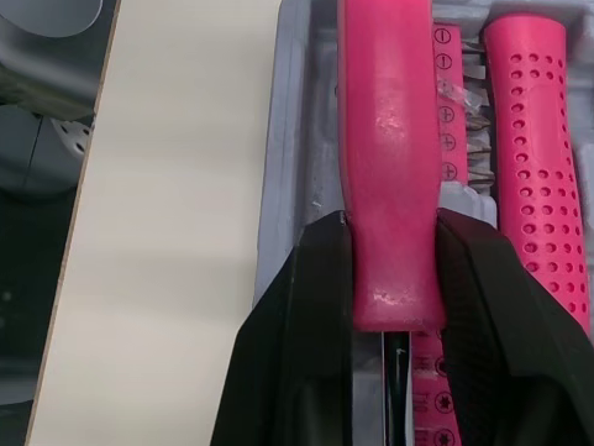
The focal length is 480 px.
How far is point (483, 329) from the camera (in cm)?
6.3
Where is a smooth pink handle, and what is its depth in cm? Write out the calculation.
Location: (390, 151)
Opposite edges: (339, 129), (436, 123)
Size in pixels = sqrt((436 - 339)**2 + (129 - 123)**2) = 97 px
Actual size ~ 1.9 cm
Distance = focal length * actual size / size in pixels = 480 * 1.9 / 97 = 9.4 cm
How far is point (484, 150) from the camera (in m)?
0.13
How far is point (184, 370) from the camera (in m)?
0.12
